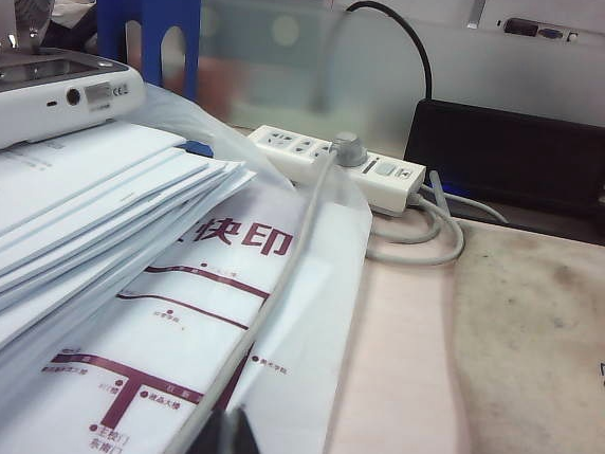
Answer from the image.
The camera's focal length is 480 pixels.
how far is the power strip at pixel column 335, row 164 off the gripper centerline, left or right?
[A] 67 mm to the left
[B] 67 mm to the right
B
How far ahead of your fingertips is the power strip at pixel column 335, row 164, counting only the way the gripper faces?
[A] 711 mm
[B] 1272 mm
[C] 398 mm
[D] 2274 mm
C
